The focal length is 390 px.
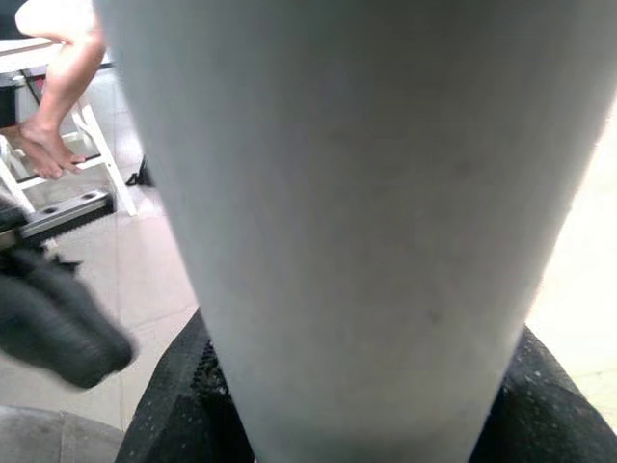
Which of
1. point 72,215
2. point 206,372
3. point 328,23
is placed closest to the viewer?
point 328,23

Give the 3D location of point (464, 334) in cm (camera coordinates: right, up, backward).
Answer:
(2.2, -1.5, -5.5)

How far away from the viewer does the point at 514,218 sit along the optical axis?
4.7 cm

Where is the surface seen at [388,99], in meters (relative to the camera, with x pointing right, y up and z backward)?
(0.008, 0.013, -0.039)

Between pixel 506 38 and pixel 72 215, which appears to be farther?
pixel 72 215

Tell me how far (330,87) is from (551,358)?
0.193 ft

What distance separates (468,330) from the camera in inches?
2.16

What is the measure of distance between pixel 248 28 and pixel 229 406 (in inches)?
2.14

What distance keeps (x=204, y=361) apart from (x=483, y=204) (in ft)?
0.160

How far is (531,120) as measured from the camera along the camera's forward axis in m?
0.042

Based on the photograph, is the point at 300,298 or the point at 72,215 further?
the point at 72,215

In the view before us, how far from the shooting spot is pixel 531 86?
0.040 metres

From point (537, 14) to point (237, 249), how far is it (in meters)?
0.040

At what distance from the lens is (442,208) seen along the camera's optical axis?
4.5 cm

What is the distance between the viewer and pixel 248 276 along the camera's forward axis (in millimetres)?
51

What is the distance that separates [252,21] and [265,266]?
2.7 centimetres

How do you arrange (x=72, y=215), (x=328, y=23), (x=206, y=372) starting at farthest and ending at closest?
(x=72, y=215), (x=206, y=372), (x=328, y=23)

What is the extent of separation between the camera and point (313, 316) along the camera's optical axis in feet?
0.171

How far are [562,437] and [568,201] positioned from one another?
3.4 cm

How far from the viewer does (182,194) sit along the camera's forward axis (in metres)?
0.049

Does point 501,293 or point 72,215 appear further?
point 72,215

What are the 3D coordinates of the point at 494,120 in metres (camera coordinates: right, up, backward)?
(0.019, 0.011, -0.041)

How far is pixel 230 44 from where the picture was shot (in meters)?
0.037
